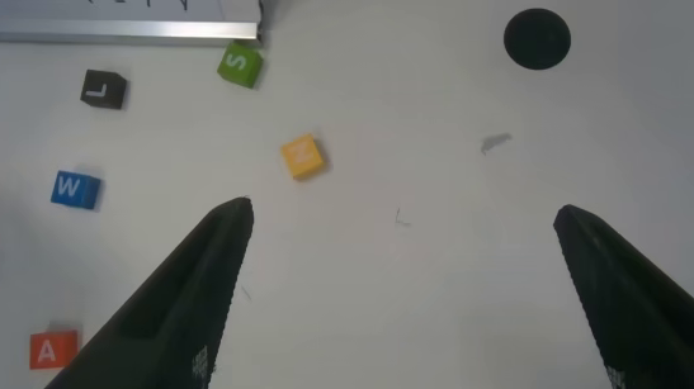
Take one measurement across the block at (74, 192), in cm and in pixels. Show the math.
True span ≈ 2.8 cm
Edges: (72, 205), (79, 174)
Span in pixels = √((79 − 72)² + (205 − 174)²) = 32 px
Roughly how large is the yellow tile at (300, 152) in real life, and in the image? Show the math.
True span ≈ 3.1 cm
Edges: (295, 141), (310, 173)
Span in pixels = √((310 − 295)² + (173 − 141)²) = 35 px
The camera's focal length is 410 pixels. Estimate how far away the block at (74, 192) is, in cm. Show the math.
Distance from the camera = focal length × true span / span in pixels = 410 × 2.8 / 32 = 35.9 cm
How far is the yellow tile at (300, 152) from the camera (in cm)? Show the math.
Distance from the camera = focal length × true span / span in pixels = 410 × 3.1 / 35 = 36.3 cm
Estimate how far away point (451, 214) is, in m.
0.353
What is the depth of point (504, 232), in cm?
34.9
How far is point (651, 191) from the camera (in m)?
0.347
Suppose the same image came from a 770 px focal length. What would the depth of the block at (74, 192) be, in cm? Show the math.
Distance from the camera = focal length × true span / span in pixels = 770 × 2.8 / 32 = 67.4 cm
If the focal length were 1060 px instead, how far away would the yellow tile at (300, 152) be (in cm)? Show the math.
Distance from the camera = focal length × true span / span in pixels = 1060 × 3.1 / 35 = 93.9 cm
